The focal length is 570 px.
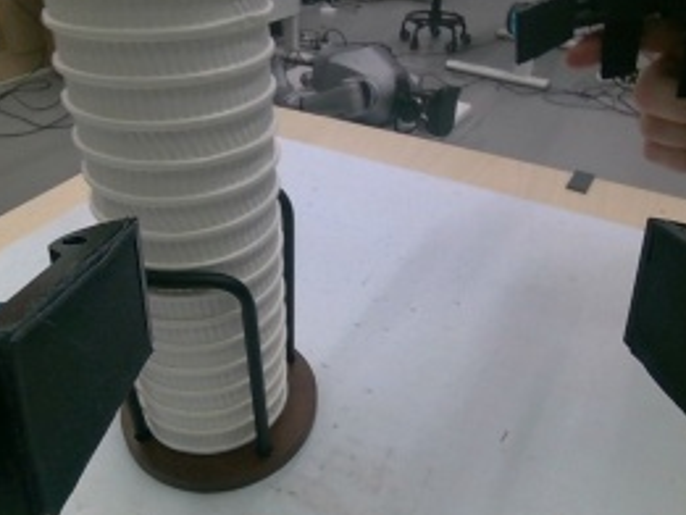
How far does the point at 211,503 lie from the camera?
283 millimetres

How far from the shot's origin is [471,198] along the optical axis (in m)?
0.533

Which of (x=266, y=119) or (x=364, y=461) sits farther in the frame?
(x=364, y=461)

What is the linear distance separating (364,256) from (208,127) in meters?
0.269

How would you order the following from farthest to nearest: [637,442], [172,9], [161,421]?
[637,442], [161,421], [172,9]

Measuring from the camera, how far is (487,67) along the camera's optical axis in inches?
108.61

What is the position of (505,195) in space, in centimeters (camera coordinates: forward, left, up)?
(53.8, -15.4, 5.9)

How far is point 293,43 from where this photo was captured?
9.321ft

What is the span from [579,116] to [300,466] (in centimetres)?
241.0

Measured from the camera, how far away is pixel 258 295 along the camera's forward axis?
9.90 inches

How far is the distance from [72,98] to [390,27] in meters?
3.376

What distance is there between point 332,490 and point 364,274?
17.9cm

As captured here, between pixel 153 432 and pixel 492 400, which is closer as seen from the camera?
pixel 153 432

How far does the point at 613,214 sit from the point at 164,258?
0.461 m

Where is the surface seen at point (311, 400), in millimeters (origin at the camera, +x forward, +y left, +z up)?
(321, 18, -80)

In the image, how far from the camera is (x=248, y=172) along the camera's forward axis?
0.700 ft

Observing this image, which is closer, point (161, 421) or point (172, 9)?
point (172, 9)

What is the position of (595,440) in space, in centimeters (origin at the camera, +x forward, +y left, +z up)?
(31.8, -13.9, -10.1)

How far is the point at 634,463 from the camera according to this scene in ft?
1.006

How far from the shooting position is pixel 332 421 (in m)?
0.324

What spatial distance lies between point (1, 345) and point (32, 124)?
2.423 m

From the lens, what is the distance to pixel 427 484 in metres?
0.294

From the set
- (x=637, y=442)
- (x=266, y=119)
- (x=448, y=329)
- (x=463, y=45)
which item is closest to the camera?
(x=266, y=119)
